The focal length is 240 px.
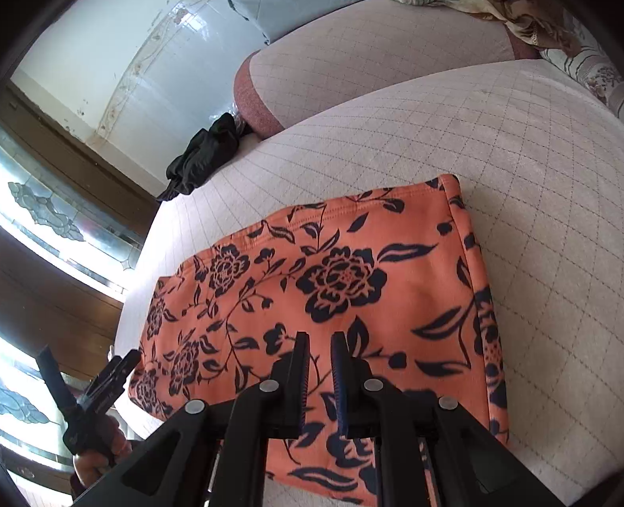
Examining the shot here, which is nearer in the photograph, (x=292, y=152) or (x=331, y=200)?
(x=331, y=200)

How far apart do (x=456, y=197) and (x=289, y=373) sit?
0.575 feet

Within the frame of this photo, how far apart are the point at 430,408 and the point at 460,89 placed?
448 mm

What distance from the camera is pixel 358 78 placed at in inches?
17.10

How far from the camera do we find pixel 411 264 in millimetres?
159

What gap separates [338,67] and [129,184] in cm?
116.7

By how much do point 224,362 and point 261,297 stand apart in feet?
0.246

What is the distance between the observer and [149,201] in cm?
108.5

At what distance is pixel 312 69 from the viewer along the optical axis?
435mm

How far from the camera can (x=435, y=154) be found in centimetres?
24.6

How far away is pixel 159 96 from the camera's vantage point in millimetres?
718

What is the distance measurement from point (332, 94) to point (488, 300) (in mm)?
542

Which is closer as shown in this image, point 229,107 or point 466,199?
point 466,199

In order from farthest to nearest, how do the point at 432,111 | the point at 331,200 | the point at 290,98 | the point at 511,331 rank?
the point at 290,98
the point at 432,111
the point at 331,200
the point at 511,331

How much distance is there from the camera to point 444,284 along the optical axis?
0.137 metres

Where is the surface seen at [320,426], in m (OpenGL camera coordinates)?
(0.006, -0.112, -0.129)

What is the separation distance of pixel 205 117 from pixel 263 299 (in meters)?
0.992

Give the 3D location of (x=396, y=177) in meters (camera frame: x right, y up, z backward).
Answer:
(0.097, 0.089, -0.260)

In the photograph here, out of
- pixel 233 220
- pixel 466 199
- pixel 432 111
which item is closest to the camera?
pixel 466 199

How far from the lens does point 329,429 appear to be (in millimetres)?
125

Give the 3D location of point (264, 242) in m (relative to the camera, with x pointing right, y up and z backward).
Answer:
(-0.055, 0.013, -0.280)

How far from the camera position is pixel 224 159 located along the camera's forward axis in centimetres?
57.6

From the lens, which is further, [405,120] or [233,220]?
[233,220]
